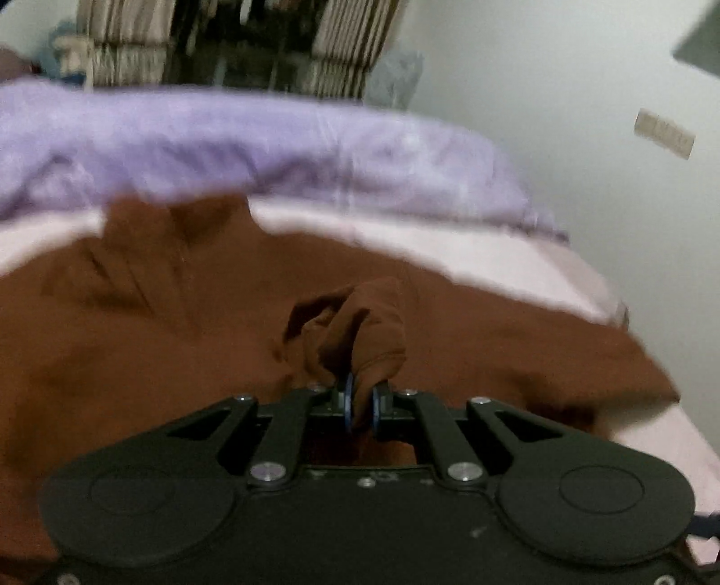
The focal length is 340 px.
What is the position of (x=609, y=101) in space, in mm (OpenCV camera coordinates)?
(863, -734, 888)

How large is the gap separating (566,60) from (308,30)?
243.3cm

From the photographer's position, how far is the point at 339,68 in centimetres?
204.4

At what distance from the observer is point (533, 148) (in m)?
1.264

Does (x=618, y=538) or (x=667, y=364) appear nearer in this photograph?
(x=618, y=538)

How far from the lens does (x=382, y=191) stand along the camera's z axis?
0.433m

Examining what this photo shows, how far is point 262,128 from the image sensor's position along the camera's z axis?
1.519ft

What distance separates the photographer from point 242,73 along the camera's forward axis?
7.956 ft

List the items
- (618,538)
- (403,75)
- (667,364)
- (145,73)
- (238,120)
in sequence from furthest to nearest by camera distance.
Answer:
(403,75) > (145,73) > (667,364) > (238,120) > (618,538)

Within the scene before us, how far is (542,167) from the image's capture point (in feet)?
4.048

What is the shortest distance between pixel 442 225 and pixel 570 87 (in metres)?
1.177

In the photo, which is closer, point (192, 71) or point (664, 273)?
point (664, 273)

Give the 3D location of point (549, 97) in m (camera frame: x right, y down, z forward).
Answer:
(0.736, -0.861, 1.137)

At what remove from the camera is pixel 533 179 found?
1.280 metres

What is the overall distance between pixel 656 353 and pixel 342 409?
3.830 feet

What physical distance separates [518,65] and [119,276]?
175.5cm

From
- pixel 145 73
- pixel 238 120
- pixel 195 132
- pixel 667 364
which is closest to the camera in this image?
pixel 195 132

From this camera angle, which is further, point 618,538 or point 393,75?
point 393,75

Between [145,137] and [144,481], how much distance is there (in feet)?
1.526

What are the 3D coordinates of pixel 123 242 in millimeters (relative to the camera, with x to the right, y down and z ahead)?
(-188, -41, 199)

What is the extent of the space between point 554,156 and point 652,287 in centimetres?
66.2

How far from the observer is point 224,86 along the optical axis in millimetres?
2449

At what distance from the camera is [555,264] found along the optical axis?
1.757 ft
